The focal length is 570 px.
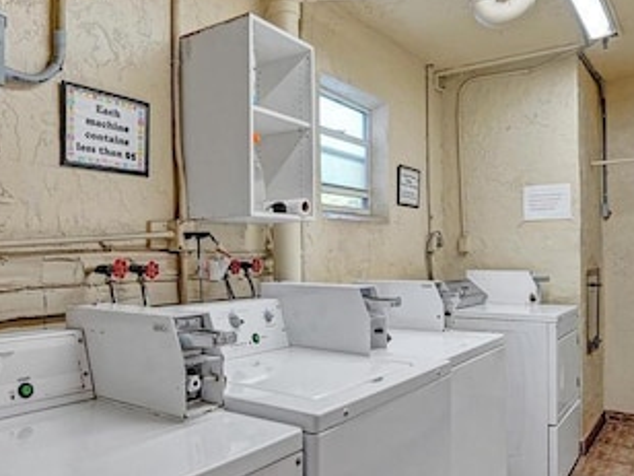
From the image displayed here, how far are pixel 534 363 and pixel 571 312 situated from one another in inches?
19.7

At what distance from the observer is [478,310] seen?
3.27 metres

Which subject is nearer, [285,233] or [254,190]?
[254,190]

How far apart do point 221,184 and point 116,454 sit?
3.75 ft

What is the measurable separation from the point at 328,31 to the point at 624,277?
9.57ft

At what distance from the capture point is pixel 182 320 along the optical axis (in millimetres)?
1290

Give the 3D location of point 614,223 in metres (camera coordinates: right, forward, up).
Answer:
(2.23, 4.32, 0.10)

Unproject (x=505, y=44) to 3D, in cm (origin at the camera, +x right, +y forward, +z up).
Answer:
(115, 355, 117)

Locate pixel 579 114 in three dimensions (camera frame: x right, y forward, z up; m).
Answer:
(1.65, 3.66, 0.77)

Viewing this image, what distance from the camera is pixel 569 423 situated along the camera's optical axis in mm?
3162

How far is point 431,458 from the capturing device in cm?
155

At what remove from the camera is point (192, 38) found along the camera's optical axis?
6.76 ft

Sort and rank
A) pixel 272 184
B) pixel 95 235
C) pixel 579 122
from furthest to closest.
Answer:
pixel 579 122
pixel 272 184
pixel 95 235

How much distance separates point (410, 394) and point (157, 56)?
1419 mm

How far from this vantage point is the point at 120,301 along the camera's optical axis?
182 cm

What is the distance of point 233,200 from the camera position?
1938 millimetres

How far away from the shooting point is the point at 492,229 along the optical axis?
3.93 metres

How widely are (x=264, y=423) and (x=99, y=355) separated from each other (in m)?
0.49

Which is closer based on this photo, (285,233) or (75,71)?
(75,71)

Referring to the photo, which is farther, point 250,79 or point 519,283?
point 519,283

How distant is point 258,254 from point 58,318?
2.97ft

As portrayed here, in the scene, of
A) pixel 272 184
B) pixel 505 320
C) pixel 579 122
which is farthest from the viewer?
pixel 579 122

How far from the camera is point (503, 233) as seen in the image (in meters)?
3.88
